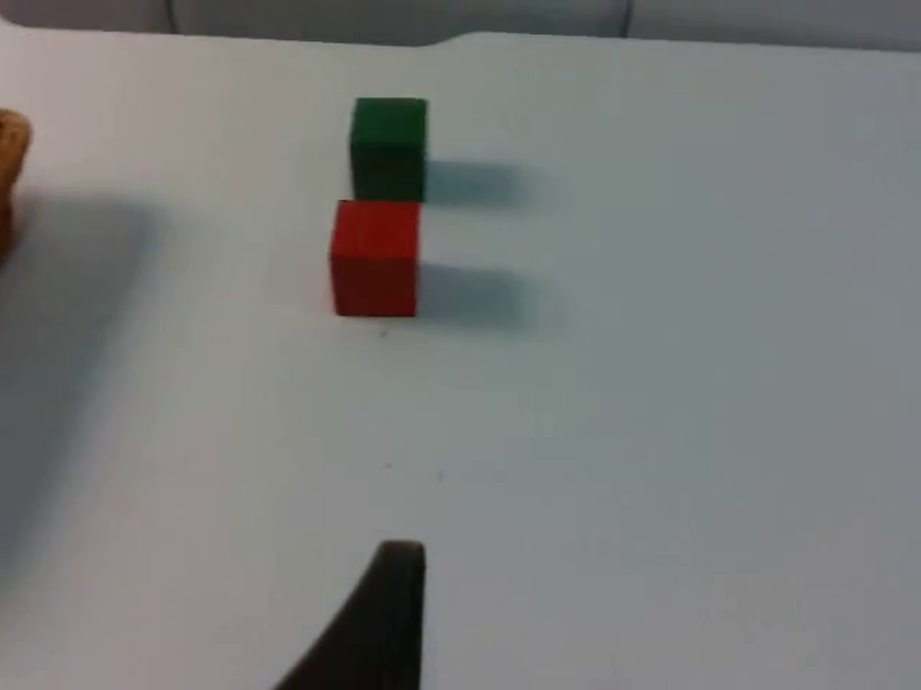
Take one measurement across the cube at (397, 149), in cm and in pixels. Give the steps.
Physical span ≈ 4.8 cm
Opposite edges: (350, 149), (425, 149)
Span in pixels = 425 - 350 = 75 px
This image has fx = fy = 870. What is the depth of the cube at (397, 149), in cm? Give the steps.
Depth = focal length × physical span / span in pixels = 870 × 4.8 / 75 = 55.7 cm
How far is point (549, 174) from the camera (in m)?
0.62
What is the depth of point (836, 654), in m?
0.39
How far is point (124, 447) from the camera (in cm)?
46.5
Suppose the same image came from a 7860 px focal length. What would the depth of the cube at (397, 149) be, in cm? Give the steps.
Depth = focal length × physical span / span in pixels = 7860 × 4.8 / 75 = 503.0 cm
